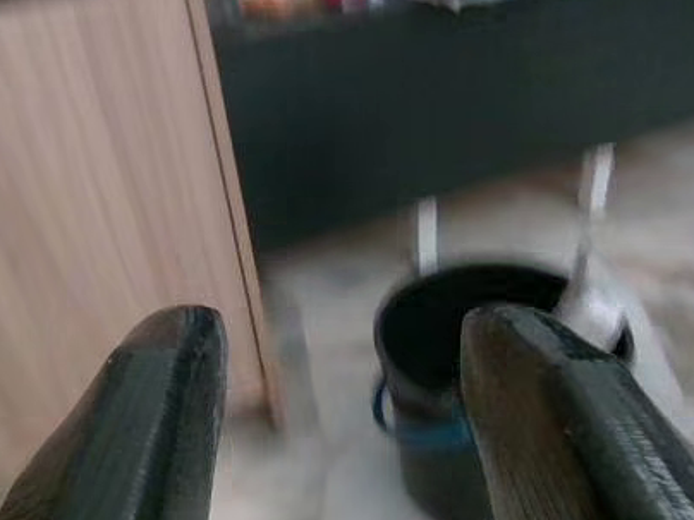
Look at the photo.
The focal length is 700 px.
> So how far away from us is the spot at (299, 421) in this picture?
43.5 in
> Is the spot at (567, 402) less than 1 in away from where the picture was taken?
no
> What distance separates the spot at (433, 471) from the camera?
34.9 in
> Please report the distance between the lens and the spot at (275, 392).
41.9 in
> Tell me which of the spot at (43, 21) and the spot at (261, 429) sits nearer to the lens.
the spot at (43, 21)
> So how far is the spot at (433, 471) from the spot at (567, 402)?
33.7 in
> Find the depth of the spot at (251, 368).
40.1 in
